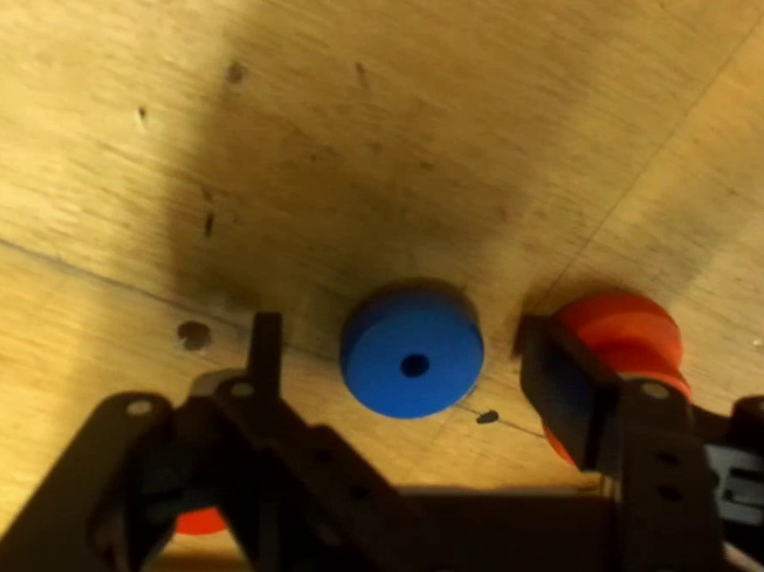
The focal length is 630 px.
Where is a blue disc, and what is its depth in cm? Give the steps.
Position in the image: (413, 344)
Endpoints: (341, 353), (483, 353)
Apparent span = 483 - 341 = 142 px
Actual span ~ 3.4 cm
Distance from the camera = focal length * actual span / apparent span = 630 * 3.4 / 142 = 15.1 cm
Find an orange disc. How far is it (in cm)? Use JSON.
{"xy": [205, 527], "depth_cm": 18.8}
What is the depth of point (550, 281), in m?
0.160
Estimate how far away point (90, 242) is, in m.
0.152
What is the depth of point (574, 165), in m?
0.145
